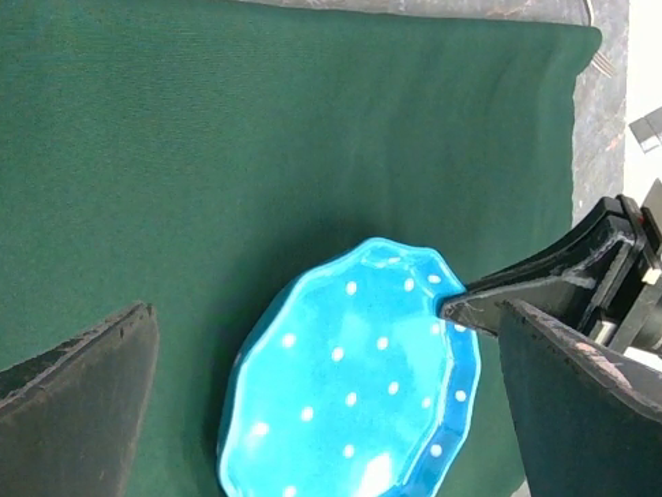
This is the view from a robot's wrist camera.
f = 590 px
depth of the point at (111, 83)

The depth is 22.5 cm.

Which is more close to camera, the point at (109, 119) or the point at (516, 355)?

The point at (516, 355), I think.

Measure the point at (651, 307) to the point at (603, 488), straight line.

Around 26.4 cm.

